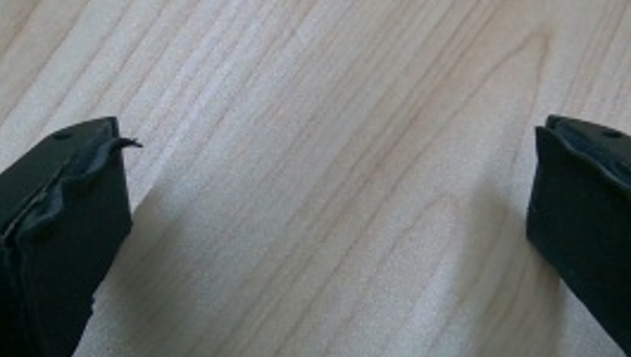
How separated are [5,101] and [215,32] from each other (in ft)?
0.159

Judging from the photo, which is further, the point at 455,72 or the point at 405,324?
the point at 455,72

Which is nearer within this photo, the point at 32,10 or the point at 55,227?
the point at 55,227

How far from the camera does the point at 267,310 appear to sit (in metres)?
0.095

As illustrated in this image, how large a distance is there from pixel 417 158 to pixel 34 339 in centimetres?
7.6

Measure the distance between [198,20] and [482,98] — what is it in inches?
2.64

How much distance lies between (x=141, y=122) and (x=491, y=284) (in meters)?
0.078

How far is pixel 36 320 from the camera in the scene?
6.4 cm

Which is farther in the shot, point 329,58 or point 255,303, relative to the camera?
point 329,58

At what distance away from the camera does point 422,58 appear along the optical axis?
118mm

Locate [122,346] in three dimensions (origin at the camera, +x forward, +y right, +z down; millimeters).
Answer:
(92, -34, 30)

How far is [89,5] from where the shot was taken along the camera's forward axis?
0.120 meters

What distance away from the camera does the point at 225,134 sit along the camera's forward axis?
108 mm

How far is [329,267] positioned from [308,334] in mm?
13

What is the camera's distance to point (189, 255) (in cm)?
9.8

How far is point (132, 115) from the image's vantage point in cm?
10.9

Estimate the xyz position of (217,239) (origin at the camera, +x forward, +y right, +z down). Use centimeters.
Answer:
(10.0, -1.9, 1.2)

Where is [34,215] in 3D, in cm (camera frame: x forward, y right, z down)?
(6.5, -3.6, 0.5)

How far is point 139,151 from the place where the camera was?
106 mm

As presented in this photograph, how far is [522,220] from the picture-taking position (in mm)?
104

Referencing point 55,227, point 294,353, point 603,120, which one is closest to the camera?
point 55,227

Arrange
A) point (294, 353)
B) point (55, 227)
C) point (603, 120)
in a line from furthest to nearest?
point (603, 120), point (294, 353), point (55, 227)
